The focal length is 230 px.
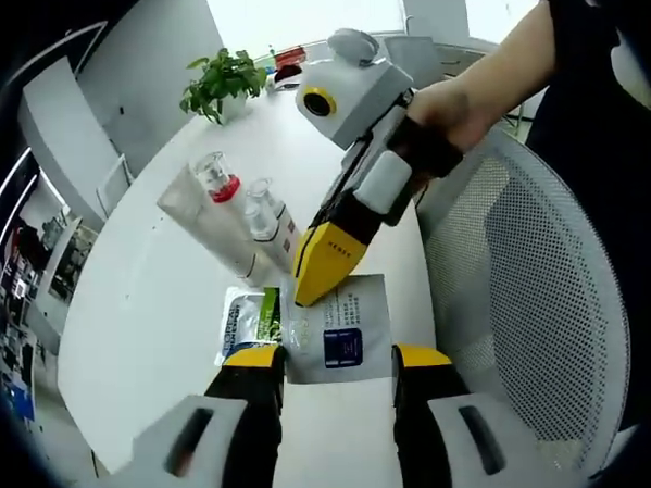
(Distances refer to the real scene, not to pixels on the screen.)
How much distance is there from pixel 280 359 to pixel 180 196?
175 millimetres

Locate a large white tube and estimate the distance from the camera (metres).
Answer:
(201, 227), 0.210 metres

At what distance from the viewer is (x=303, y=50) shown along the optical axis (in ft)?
3.780

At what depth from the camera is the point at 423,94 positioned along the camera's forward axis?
12.9cm

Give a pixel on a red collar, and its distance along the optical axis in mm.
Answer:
(220, 184), 242 mm

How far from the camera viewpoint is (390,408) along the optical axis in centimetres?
18.9

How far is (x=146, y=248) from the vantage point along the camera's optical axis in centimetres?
45.0

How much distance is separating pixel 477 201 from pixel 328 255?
0.197m

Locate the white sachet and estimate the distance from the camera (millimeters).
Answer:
(334, 327), 126 millimeters

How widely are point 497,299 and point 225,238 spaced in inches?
11.60

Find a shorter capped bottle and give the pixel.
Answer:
(266,209)

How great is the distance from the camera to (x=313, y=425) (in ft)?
0.633

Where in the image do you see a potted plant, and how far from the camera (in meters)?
[223,78], 0.652 meters

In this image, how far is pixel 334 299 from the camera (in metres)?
0.135

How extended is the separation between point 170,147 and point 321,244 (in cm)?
126.1

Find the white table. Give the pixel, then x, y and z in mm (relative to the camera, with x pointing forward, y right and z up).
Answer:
[141,309], at (341, -374, -132)

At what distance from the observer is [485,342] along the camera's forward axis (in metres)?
0.173

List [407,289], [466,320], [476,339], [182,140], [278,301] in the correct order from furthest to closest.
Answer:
[182,140] > [278,301] > [407,289] > [466,320] > [476,339]

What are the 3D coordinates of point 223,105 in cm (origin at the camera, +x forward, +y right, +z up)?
(76.2, -43.0, 57.3)

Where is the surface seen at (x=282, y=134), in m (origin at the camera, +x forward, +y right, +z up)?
(0.592, -0.125, 0.311)

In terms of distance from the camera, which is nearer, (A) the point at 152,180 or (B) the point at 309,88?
(B) the point at 309,88

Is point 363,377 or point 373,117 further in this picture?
point 373,117

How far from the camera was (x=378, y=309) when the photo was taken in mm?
133
